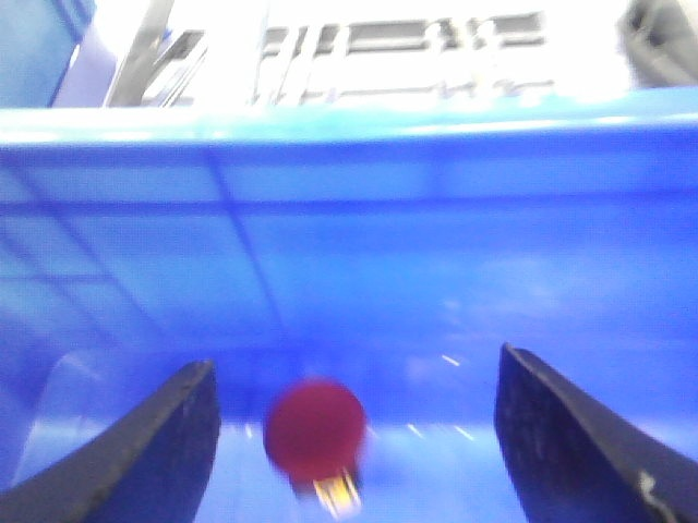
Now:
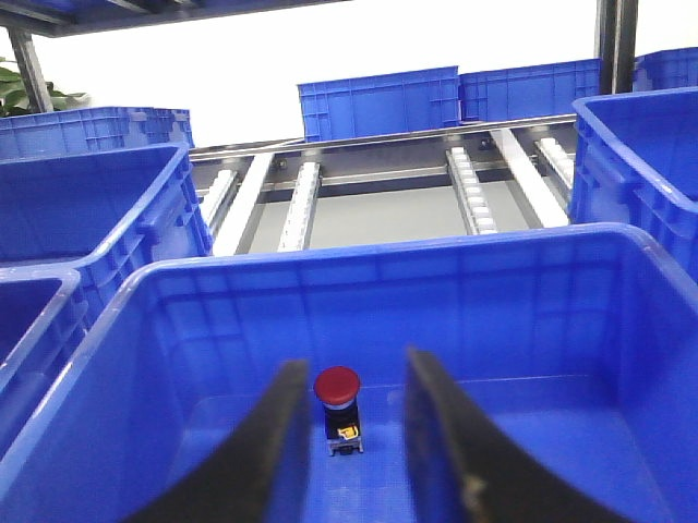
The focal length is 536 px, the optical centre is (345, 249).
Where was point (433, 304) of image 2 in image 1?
[545, 245]
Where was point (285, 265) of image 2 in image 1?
[177, 154]
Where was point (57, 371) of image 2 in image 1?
out of view
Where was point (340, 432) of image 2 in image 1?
[320, 489]
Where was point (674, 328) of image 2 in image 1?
out of view
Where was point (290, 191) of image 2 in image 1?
out of view
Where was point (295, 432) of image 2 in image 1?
on the gripper
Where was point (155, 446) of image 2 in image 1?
out of view
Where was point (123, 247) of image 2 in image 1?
out of view
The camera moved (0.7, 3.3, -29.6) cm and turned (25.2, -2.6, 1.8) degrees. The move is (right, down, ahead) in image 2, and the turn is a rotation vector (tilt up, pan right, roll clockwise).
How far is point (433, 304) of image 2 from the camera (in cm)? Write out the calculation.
Same point in image 1: (545, 245)
Lens distortion: small
With the camera's turn undone = (545, 245) rotated by (-25.2, 2.6, -1.8) degrees = (599, 491)
Disparity in y = 491 - 304 = 187 px
Pixels from centre = 491 - 249 = 242 px
Depth = (focal length * move down - pixels from centre * move ahead) / disparity = (536 * 3.3 - 242 * (-29.6)) / 187 = (1768.8 - (-7163.2)) / 187 = 8932 / 187 = 47.8 cm
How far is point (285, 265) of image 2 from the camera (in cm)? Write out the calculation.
Same point in image 1: (177, 154)
Lens distortion: small
With the camera's turn undone = (177, 154) rotated by (-25.2, 2.6, -1.8) degrees = (201, 399)
Disparity in y = 399 - 265 = 134 px
Pixels from centre = 399 - 249 = 150 px
Depth = (focal length * move down - pixels from centre * move ahead) / disparity = (536 * 3.3 - 150 * (-29.6)) / 134 = (1768.8 - (-4440)) / 134 = 6208.8 / 134 = 46.3 cm
